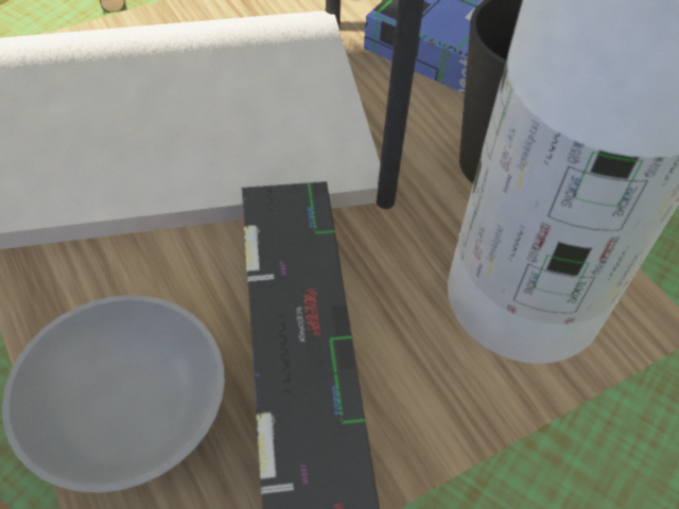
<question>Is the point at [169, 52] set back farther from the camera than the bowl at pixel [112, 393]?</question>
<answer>Yes.</answer>
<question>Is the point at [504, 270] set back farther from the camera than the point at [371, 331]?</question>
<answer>No.</answer>
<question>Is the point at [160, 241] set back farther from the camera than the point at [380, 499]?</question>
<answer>Yes.</answer>
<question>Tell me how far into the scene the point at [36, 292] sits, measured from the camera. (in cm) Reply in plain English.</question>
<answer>Maybe 40.3 cm.</answer>
